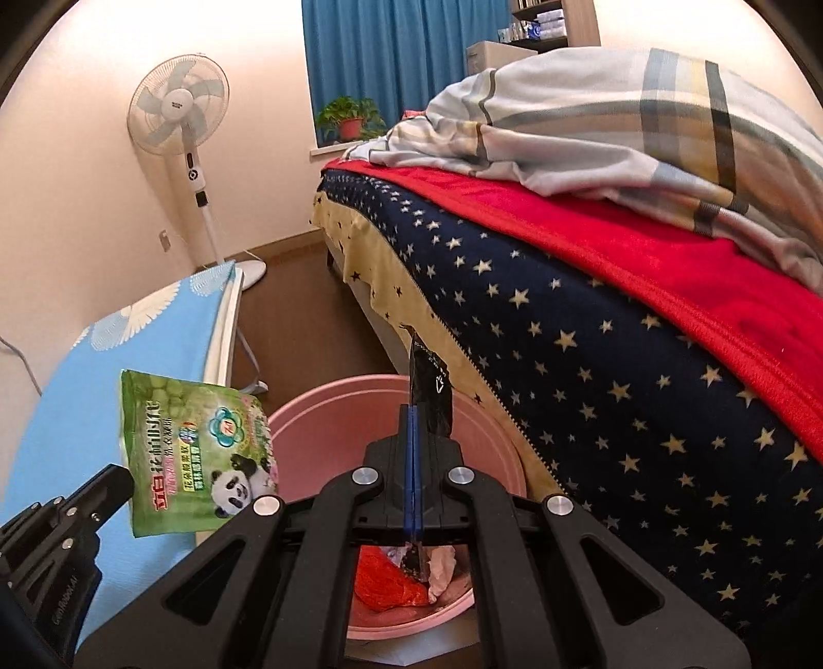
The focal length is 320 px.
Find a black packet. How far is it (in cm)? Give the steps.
Pixel: (427, 368)
Opposite edges: (410, 383), (449, 378)
Size in pixels = √((449 − 410)² + (383 − 378)²) = 39 px
Actual size ≈ 1.9 cm
Depth = focal length × actual size ÷ size in pixels = 320 × 1.9 ÷ 39 = 15.6 cm
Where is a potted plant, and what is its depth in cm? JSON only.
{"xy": [355, 119], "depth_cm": 149.4}
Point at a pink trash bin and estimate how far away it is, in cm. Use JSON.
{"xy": [324, 430], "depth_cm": 32.8}
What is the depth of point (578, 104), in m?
0.203
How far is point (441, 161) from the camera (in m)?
0.400
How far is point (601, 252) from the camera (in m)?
0.155
